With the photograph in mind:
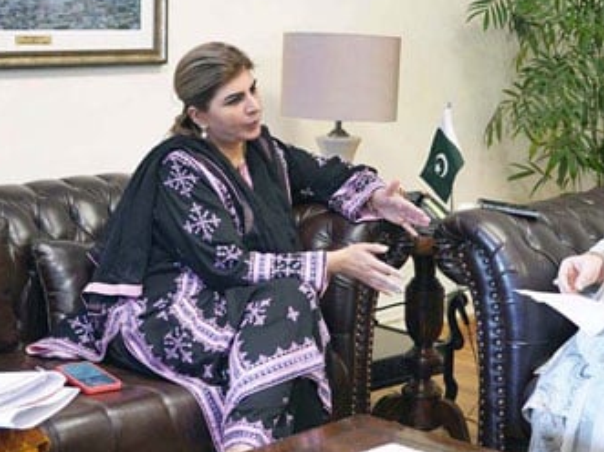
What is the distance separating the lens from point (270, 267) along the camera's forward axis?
3.00 m

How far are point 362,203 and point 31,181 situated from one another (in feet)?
3.26

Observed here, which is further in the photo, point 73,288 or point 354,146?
point 354,146

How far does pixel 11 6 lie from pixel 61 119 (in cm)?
39

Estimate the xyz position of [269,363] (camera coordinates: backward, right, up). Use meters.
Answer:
(-2.86, -0.07, -0.31)

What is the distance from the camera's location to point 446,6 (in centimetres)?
524

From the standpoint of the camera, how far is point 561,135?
5.24m

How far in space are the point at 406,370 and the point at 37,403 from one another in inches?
86.7

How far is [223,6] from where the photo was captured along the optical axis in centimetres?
429

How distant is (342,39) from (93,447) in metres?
1.85

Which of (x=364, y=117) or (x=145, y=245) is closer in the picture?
(x=145, y=245)

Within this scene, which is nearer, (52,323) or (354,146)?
(52,323)

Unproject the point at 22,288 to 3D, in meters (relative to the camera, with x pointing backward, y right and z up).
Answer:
(-3.14, -0.69, -0.16)

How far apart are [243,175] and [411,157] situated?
204 cm

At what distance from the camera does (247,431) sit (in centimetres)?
280

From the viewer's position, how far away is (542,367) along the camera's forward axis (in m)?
2.96

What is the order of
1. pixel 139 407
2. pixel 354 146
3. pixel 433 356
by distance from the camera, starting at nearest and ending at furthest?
pixel 139 407 < pixel 433 356 < pixel 354 146

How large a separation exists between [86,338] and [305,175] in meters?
0.77

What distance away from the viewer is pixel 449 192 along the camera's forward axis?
377cm

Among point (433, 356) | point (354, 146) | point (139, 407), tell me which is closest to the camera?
point (139, 407)

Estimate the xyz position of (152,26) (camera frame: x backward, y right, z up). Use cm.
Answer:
(-404, -48, 64)

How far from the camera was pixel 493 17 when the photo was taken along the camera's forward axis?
5.31 meters

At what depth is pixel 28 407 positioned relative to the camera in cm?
228
